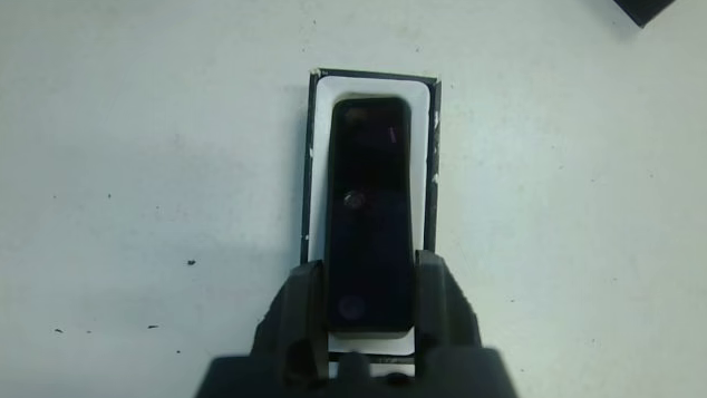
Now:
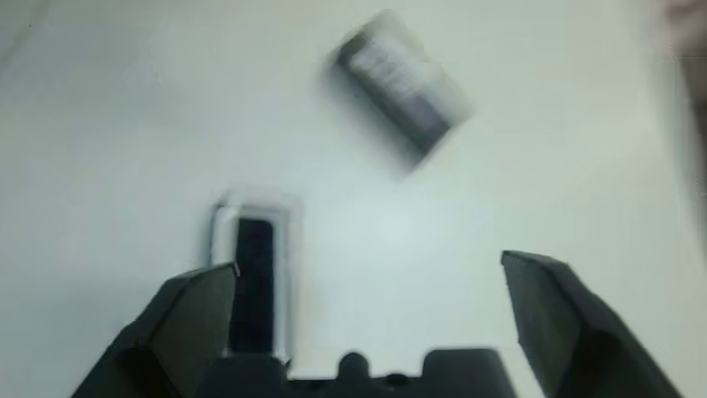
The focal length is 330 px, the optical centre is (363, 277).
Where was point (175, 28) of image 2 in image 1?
out of view
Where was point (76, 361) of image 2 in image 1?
[135, 331]
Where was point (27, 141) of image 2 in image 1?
[57, 18]
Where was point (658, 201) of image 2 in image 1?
out of view
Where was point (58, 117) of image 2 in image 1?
out of view
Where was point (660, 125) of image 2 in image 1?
out of view
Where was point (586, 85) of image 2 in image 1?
out of view
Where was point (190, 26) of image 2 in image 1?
out of view
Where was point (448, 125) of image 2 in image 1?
out of view
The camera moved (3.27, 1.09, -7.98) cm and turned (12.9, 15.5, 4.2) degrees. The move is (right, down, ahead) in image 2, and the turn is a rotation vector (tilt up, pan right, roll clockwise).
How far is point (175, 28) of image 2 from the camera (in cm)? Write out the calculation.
Match in image 1: out of view, so can't triangulate
Estimated depth ≈ 23.4 cm
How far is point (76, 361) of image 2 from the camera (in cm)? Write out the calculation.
Match in image 1: (135, 331)
Lens distortion: small
Corrected for the turn = (135, 331) rotated by (-12.9, -15.5, -4.2) degrees = (-54, 470)
Shift in x = -54 - 76 = -130 px
Pixels from centre = -54 - 363 = -417 px
Depth = (focal length * move right - pixels from centre * move ahead) / shift = (330 * 3.27 - (-417) * (-7.98)) / (-130) = (1079.1 - 3327.66) / (-130) = -2248.56 / (-130) = 17.3 cm
